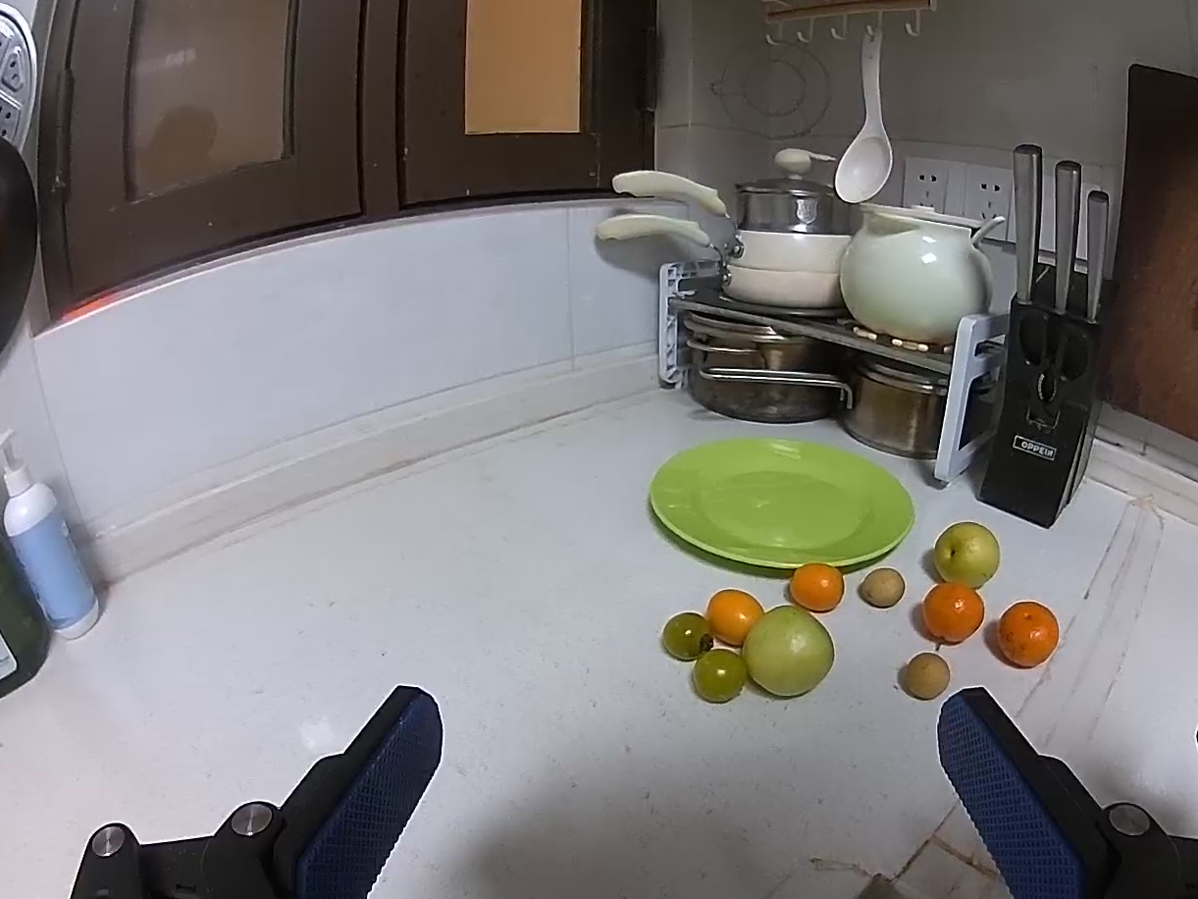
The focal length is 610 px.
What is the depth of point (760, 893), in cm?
22.5
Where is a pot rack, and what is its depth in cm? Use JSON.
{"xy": [786, 6], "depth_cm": 54.7}
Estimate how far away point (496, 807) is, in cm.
26.0
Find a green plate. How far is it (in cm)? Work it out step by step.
Location: (764, 502)
Edge pixels: (651, 491), (913, 517)
Apparent size = √((913 - 651)² + (517 - 491)²) = 263 px
Real size ≈ 22.0 cm
Distance from the camera = focal length × real size / apparent size = 610 × 22.0 / 263 = 51.0 cm
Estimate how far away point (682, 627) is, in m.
0.35
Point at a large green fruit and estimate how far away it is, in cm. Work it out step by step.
Location: (786, 649)
Edge pixels: (757, 682), (818, 621)
Apparent size = √((818 - 757)² + (682 - 621)²) = 86 px
Real size ≈ 4.7 cm
Distance from the camera = focal length × real size / apparent size = 610 × 4.7 / 86 = 33.3 cm
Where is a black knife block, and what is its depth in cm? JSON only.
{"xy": [1048, 414], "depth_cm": 46.9}
